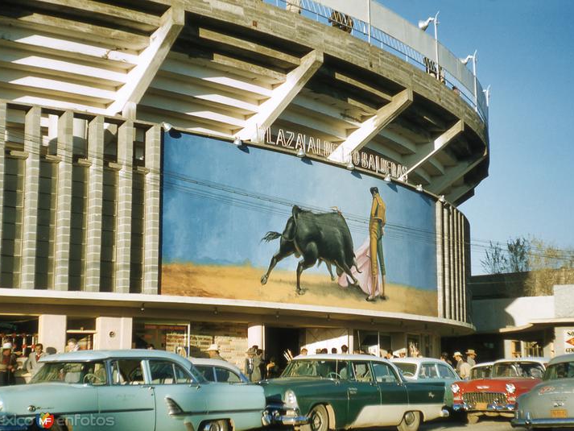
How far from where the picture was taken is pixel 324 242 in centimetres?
2858

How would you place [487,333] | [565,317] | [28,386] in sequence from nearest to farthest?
[28,386] < [565,317] < [487,333]

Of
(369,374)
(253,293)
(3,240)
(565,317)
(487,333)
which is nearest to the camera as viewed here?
(369,374)

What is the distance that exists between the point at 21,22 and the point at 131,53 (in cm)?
342

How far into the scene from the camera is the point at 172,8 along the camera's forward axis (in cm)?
2452

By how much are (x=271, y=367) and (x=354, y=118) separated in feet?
35.3

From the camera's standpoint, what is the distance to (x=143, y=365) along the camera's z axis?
42.7 ft

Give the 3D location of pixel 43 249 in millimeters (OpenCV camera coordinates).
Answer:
(-6278, 873, 22655)

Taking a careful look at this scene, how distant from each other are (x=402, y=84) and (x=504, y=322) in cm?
1865

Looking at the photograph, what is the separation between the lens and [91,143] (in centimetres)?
2347

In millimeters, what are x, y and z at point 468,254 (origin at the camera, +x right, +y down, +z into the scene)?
(8151, 1775, 39200)

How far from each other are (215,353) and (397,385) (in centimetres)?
528

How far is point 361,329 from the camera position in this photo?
3209 cm

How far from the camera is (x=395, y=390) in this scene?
1730 cm

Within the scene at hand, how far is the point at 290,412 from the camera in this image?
14923mm

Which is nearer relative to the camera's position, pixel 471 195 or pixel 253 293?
pixel 253 293

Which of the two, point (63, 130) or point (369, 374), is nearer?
point (369, 374)

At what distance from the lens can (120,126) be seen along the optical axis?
24272 millimetres

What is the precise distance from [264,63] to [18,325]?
11.2 meters

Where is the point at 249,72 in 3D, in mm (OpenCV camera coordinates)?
(-1172, -4514, 27691)

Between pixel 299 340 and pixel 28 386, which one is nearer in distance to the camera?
pixel 28 386

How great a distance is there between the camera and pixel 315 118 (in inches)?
1236

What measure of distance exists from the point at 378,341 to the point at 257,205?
9405mm
